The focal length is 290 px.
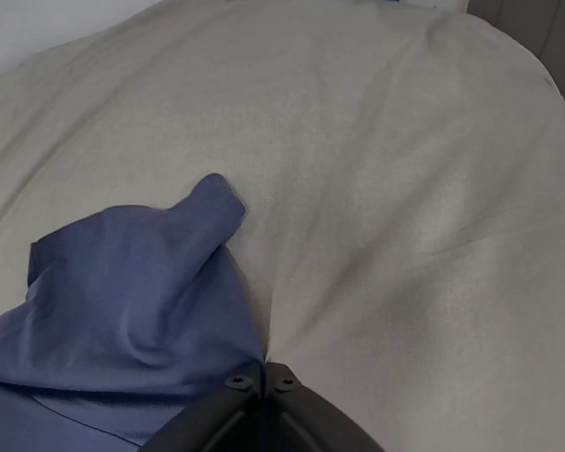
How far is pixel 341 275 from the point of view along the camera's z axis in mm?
156

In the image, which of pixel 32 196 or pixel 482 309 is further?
pixel 32 196

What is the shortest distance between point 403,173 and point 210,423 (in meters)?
0.19

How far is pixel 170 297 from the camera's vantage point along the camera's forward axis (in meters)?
0.13

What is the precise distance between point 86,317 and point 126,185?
0.11 meters

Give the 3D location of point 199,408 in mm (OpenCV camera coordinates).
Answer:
(-24, 54, 71)

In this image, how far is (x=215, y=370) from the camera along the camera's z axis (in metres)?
0.12

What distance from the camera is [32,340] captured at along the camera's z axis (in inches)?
4.51

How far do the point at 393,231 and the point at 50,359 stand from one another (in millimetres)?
218

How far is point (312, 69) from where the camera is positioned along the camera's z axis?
0.950 feet

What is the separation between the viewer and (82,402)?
110 millimetres

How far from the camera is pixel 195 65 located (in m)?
0.31

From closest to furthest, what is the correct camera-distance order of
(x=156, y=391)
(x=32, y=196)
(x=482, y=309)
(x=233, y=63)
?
(x=156, y=391) → (x=482, y=309) → (x=32, y=196) → (x=233, y=63)

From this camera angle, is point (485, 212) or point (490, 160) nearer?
point (485, 212)

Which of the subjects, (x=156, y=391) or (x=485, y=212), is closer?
(x=156, y=391)

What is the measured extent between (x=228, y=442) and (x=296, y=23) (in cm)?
52.1

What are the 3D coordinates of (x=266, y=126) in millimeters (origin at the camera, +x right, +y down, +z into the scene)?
(-12, -83, 231)

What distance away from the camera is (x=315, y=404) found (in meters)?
0.07

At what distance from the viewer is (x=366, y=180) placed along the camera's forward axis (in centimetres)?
19.1

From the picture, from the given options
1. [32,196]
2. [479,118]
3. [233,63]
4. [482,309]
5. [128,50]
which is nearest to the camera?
[482,309]

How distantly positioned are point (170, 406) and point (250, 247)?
0.10 meters

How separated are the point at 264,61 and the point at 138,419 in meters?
0.36

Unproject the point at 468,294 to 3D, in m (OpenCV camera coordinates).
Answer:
(0.115, 0.040, 0.149)
